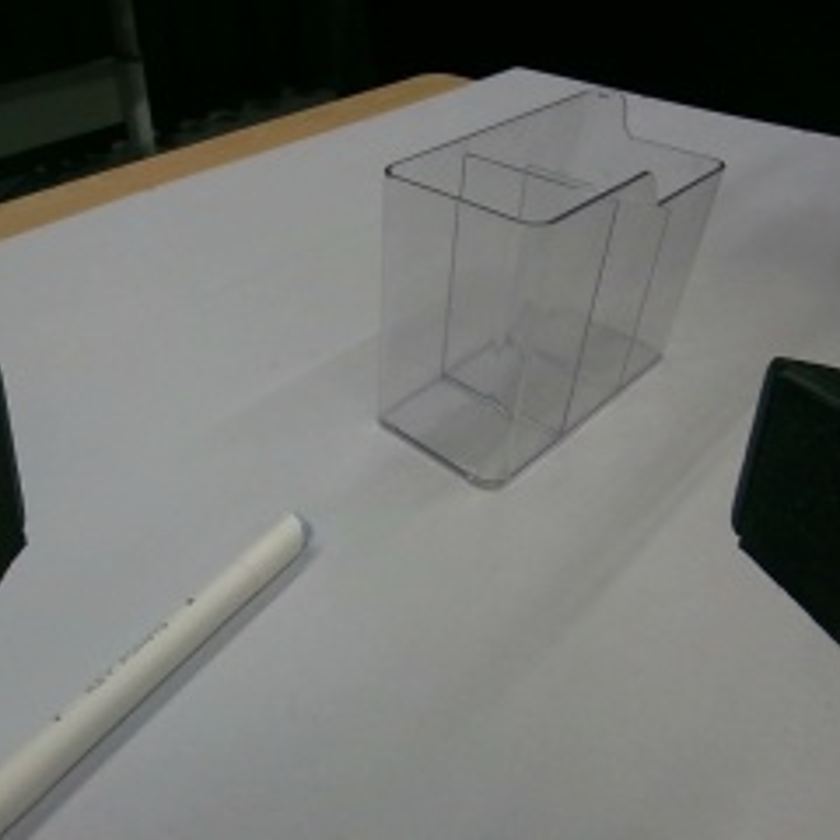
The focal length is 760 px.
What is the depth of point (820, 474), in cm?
7.3
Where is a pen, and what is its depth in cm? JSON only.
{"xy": [120, 687], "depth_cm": 20.5}
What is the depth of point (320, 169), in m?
0.524
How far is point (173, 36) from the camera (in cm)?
236.9
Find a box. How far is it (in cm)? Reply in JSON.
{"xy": [540, 292], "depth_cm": 22.7}
